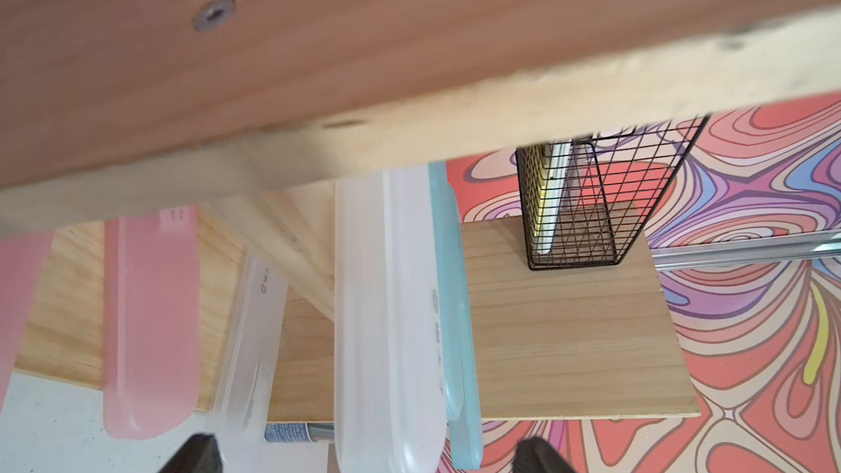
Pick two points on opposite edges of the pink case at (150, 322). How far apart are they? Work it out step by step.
Physical span ≈ 7.0 cm
Edge pixels: (105, 322), (198, 323)
Apparent span = √((198 - 105)² + (323 - 322)²) = 93 px
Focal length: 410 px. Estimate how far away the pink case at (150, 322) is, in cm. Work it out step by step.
Distance from the camera = focal length × physical span / apparent span = 410 × 7.0 / 93 = 30.9 cm
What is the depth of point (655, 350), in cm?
36.9
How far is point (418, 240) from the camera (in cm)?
13.1
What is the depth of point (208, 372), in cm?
36.9
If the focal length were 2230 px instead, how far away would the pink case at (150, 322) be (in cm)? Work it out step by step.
Distance from the camera = focal length × physical span / apparent span = 2230 × 7.0 / 93 = 167.8 cm
